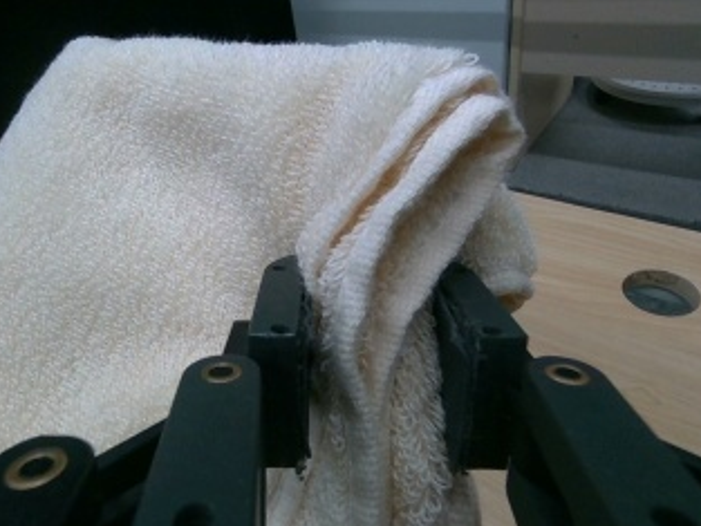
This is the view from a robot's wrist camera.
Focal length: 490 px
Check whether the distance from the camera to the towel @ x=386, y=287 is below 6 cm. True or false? false
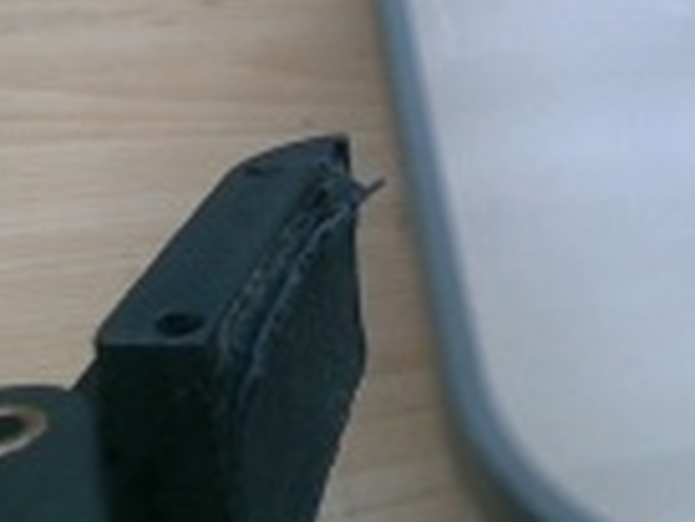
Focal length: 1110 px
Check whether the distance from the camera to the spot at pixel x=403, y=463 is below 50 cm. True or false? true
